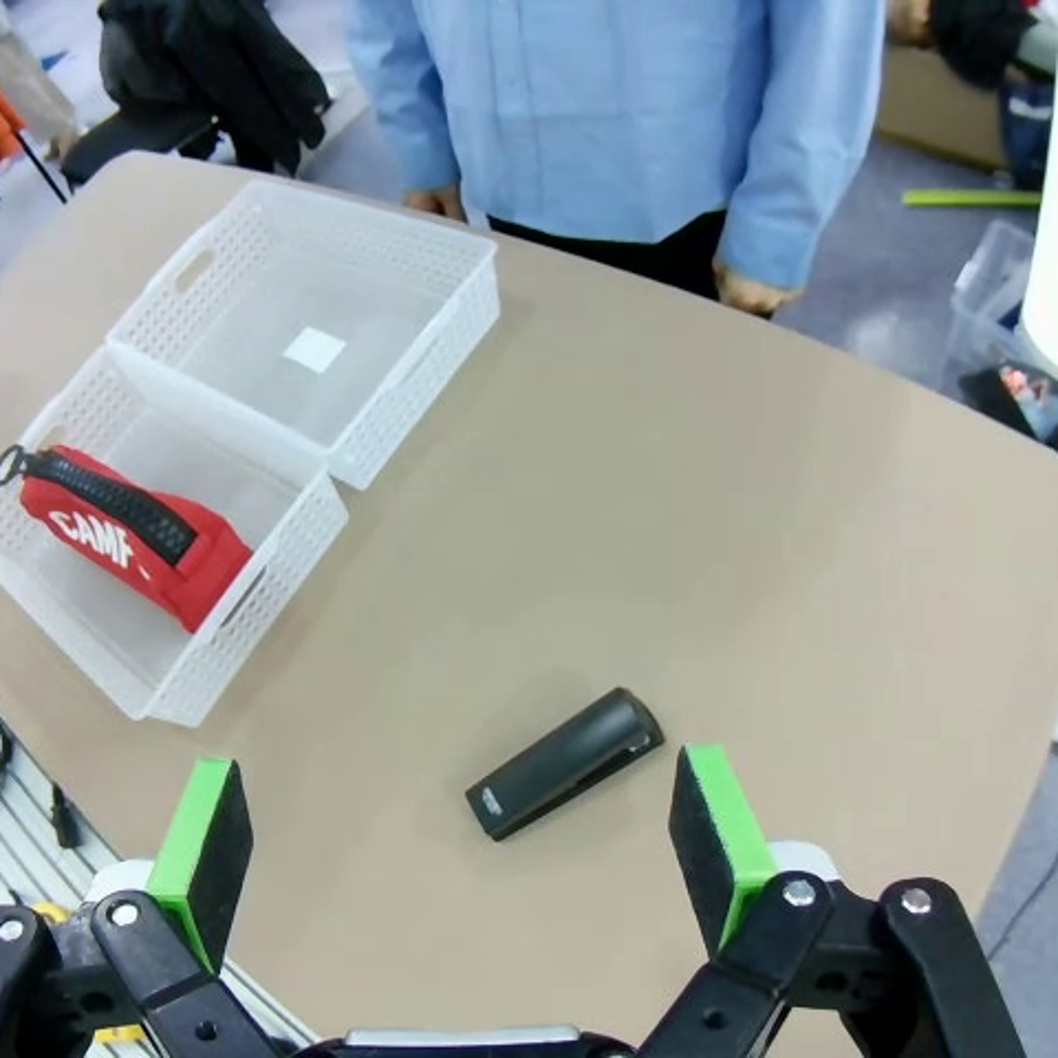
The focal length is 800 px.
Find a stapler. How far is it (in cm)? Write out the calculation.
Location: (563, 763)
Endpoints: (476, 819), (647, 710)
Size in the image = √((647 - 476)² + (819 - 710)²) = 203 px
True size ≈ 11.5 cm
Depth = focal length · true size / size in the image = 800 · 11.5 / 203 = 45.3 cm
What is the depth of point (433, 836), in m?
0.475
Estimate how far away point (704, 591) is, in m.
0.498
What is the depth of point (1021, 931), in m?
1.014
